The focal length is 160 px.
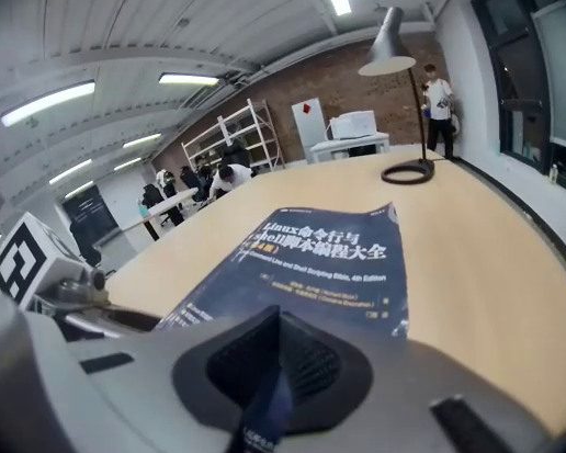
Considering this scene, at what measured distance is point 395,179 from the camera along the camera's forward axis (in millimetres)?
401

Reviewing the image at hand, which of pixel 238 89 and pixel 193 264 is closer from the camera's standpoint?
pixel 193 264

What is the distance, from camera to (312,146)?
2981 millimetres

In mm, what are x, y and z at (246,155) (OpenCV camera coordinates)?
(-694, -1359, 2947)

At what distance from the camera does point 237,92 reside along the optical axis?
341.1 cm

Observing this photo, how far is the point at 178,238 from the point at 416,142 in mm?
3955

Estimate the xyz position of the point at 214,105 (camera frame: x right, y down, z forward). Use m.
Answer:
(-1.921, -3.431, 3.843)

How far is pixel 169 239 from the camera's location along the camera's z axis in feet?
1.691

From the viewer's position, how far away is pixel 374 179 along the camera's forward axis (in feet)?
1.448

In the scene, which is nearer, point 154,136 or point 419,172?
point 419,172

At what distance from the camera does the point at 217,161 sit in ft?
14.432

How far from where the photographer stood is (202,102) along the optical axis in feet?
10.889

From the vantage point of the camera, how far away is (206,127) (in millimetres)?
4465

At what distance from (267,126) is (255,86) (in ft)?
3.490

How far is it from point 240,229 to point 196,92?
445.8 cm

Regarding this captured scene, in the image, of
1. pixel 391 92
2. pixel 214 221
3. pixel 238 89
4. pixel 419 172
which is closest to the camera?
pixel 419 172

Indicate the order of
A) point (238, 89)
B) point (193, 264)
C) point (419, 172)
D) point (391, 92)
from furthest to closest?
1. point (238, 89)
2. point (391, 92)
3. point (419, 172)
4. point (193, 264)

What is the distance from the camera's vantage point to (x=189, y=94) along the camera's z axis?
10.076 ft

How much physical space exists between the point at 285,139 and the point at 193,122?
10.810 ft

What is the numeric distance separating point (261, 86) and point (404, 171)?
424.5 centimetres

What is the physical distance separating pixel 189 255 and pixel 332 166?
67.5 centimetres

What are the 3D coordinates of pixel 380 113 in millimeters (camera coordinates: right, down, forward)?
(1890, -2172, 2568)

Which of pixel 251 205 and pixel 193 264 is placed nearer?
pixel 193 264
